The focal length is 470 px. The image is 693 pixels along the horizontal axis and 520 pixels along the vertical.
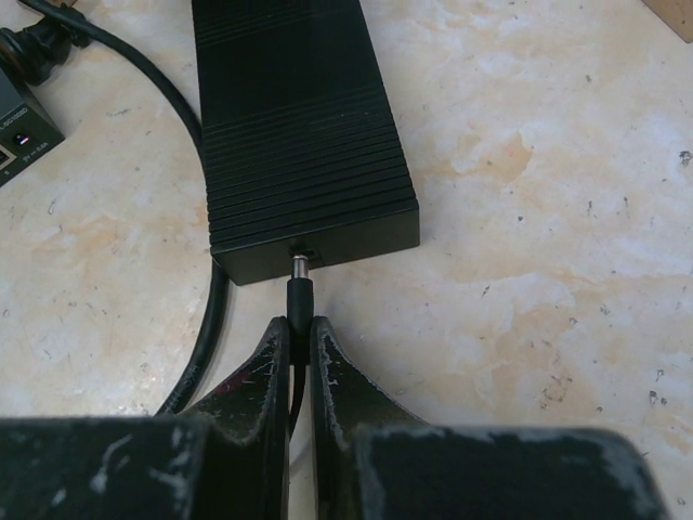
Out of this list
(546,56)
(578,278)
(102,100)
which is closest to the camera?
(578,278)

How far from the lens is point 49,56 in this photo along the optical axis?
0.214m

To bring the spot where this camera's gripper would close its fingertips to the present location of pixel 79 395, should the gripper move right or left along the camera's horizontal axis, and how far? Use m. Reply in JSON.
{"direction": "left", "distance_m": 0.081}

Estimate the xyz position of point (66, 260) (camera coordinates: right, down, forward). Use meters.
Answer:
(-0.112, 0.000, 0.180)

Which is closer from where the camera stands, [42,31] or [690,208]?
[690,208]

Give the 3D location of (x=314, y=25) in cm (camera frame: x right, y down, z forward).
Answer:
(-1.2, -8.7, 17.3)

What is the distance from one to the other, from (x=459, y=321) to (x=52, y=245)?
16.1 centimetres

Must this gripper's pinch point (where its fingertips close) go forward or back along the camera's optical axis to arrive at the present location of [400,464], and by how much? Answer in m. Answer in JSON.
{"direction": "back", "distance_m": 0.116}

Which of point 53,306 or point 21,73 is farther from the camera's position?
point 21,73

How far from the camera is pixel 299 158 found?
0.499 feet

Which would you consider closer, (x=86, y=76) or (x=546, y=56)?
(x=546, y=56)

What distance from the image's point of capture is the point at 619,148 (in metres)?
0.170

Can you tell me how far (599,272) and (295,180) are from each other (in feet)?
0.334

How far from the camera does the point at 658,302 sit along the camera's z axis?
0.488 feet

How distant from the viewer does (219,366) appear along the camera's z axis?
157 millimetres

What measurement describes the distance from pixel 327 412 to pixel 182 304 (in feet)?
0.341

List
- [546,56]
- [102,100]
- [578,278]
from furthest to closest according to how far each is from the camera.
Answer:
[102,100]
[546,56]
[578,278]

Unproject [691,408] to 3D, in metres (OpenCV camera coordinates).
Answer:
(0.097, 0.042, 0.137)

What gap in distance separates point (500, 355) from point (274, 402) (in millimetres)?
89

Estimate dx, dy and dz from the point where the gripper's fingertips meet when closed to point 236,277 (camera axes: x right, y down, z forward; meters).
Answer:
(-0.025, -0.015, 0.011)

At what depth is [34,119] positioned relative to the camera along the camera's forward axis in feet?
0.615

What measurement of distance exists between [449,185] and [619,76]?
0.078 metres

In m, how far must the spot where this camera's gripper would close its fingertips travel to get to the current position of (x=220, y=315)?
0.033

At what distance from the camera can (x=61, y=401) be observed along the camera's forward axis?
0.520 ft

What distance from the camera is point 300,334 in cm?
12.7

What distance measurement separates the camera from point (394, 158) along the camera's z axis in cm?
14.7

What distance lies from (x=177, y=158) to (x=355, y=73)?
82 millimetres
